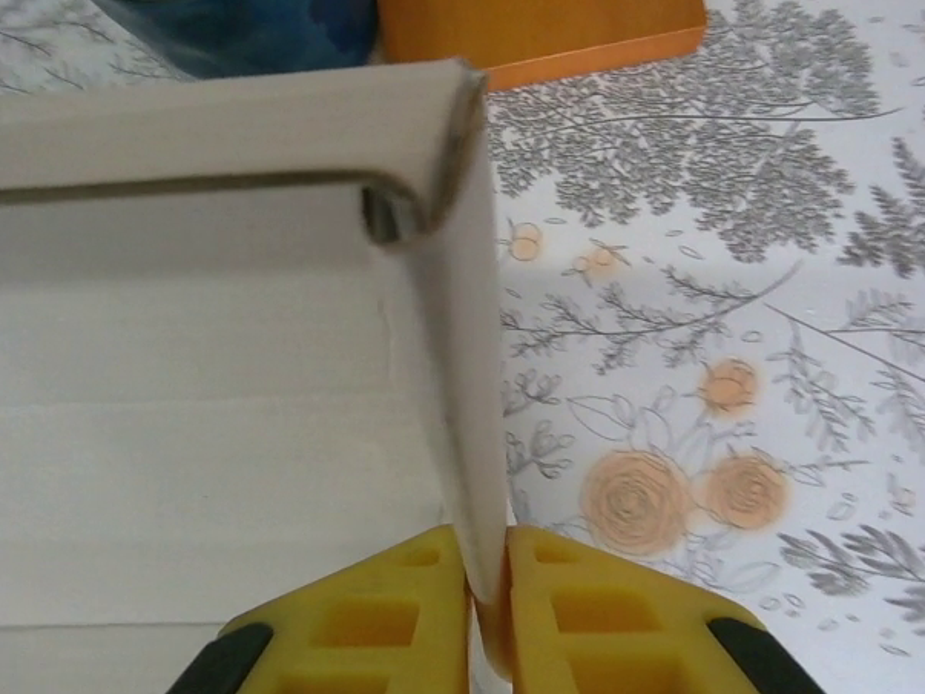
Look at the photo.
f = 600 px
In the wrist view, the vertical jog that puts the tool tip in line with the dark blue cup at [215, 14] is 8.1 cm up.
The axial distance from the jaws to the dark blue cup at [215, 14] is 11.8 cm.
To reach the dark blue cup at [215, 14], the hand has to go left.
